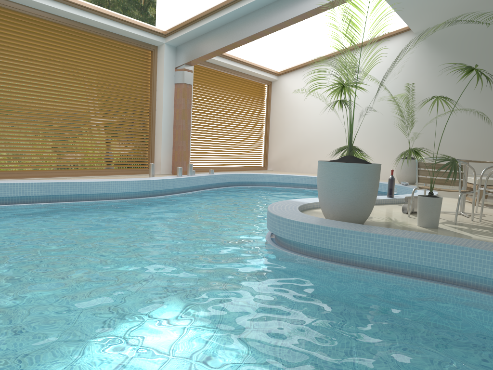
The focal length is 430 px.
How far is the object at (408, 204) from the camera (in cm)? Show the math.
Opposite edges: (407, 196), (407, 213)
True span ≈ 23.0 cm
Span in the image = 213 − 196 = 17 px
Distance = focal length × true span ÷ span in the image = 430 × 23.0 ÷ 17 = 581.8 cm
